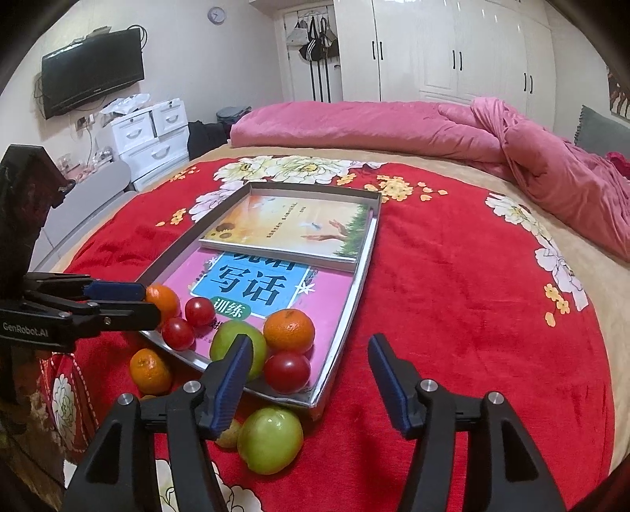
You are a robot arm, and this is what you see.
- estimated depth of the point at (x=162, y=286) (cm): 20
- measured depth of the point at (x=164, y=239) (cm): 31
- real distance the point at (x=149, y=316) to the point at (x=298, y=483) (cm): 14
